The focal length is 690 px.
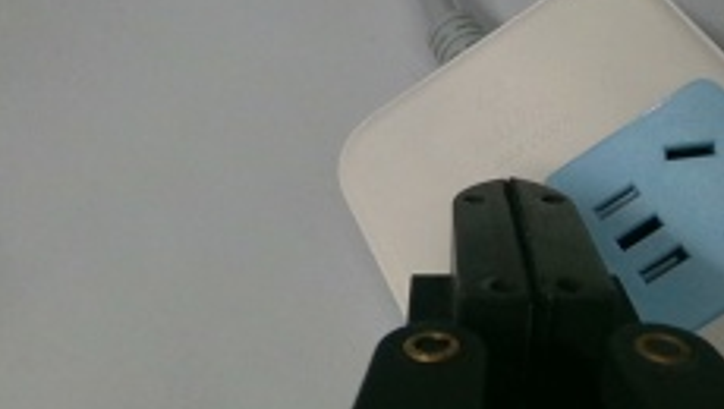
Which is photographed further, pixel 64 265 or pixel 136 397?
pixel 64 265

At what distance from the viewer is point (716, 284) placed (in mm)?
97

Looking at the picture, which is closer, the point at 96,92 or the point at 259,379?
the point at 259,379

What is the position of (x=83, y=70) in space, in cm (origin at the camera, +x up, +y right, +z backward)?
(4.3, -8.8, -22.9)

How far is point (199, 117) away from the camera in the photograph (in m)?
0.198

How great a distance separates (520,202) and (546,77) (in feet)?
0.129

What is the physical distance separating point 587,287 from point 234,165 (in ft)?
0.425

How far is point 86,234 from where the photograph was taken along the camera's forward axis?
20.2cm

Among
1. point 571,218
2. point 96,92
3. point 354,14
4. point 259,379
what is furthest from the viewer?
point 96,92

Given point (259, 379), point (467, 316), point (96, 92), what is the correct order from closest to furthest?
point (467, 316) < point (259, 379) < point (96, 92)

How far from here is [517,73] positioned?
12.5 cm

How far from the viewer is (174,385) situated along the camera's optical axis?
17.1 centimetres

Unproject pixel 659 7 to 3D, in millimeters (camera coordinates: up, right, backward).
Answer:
(35, 53, -117)

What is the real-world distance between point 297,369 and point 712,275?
0.093 m

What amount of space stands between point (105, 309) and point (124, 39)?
0.089m

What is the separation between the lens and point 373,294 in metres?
0.155

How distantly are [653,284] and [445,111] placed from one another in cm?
5.0

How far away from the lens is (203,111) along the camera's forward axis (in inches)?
7.82

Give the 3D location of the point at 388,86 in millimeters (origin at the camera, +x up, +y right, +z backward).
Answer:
(30, 7, -173)

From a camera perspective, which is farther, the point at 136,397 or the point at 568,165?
the point at 136,397

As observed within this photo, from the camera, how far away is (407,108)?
0.437 ft

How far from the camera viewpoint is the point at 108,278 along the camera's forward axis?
19.3 cm
